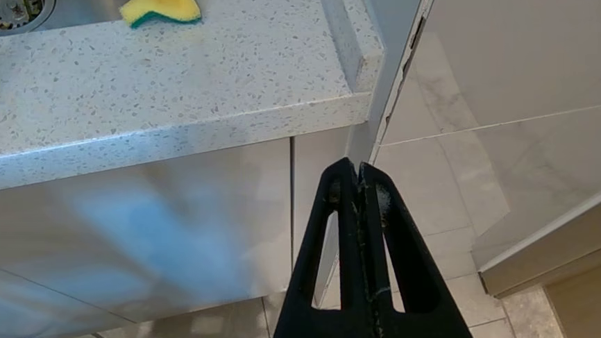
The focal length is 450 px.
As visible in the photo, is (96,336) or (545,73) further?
(96,336)

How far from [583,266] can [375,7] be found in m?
0.706

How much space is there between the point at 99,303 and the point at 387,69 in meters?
0.673

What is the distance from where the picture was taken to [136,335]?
95.0 centimetres

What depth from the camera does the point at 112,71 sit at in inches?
12.28

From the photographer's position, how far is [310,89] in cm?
30.3

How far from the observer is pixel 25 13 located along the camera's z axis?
63.4 cm

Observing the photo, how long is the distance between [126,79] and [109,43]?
1.39 inches

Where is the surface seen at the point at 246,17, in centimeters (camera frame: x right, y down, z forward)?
(-3.9, -11.0, 33.2)

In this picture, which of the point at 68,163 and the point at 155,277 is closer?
the point at 68,163

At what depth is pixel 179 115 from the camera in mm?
296

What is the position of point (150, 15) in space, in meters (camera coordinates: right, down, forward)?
(-0.106, -0.108, 0.325)

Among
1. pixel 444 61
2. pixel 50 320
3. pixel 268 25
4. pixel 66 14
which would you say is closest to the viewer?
pixel 444 61

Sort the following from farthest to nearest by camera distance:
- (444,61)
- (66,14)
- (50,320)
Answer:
(50,320)
(66,14)
(444,61)

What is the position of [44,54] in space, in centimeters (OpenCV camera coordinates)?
(-17.7, -7.9, 31.9)

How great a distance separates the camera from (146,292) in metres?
0.736

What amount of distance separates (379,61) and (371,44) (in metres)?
0.011

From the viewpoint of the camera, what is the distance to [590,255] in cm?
71.2

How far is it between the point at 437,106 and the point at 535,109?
90mm

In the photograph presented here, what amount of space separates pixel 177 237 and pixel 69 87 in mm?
265

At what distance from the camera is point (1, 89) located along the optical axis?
1.002 feet

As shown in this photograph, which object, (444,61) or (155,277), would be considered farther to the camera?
(155,277)

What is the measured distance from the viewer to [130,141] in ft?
0.969
